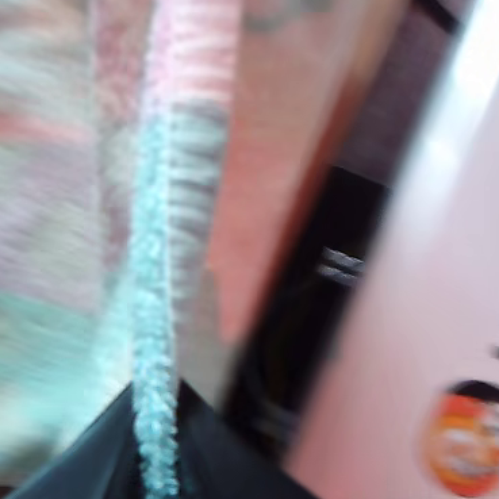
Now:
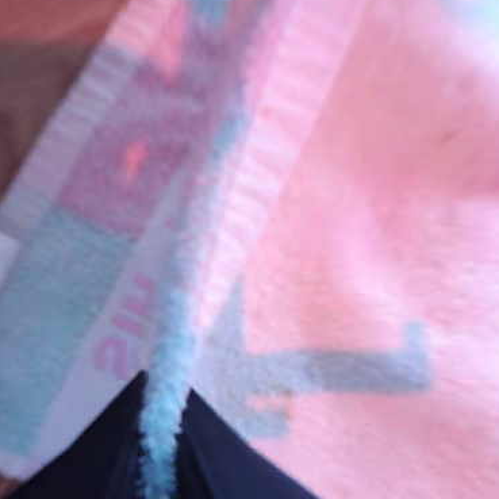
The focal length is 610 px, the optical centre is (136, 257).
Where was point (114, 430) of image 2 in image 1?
on the gripper
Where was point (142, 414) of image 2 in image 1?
on the gripper
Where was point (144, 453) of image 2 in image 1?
on the gripper
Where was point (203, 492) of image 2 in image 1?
on the gripper
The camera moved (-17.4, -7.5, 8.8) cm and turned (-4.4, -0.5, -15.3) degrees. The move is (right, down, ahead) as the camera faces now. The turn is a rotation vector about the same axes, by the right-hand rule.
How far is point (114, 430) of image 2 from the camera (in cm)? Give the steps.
In image 1: it moves with the camera, so can't triangulate
Depth by eye: about 10.2 cm
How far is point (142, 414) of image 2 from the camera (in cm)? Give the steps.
In image 1: it moves with the camera, so can't triangulate
Depth by eye: about 11.0 cm
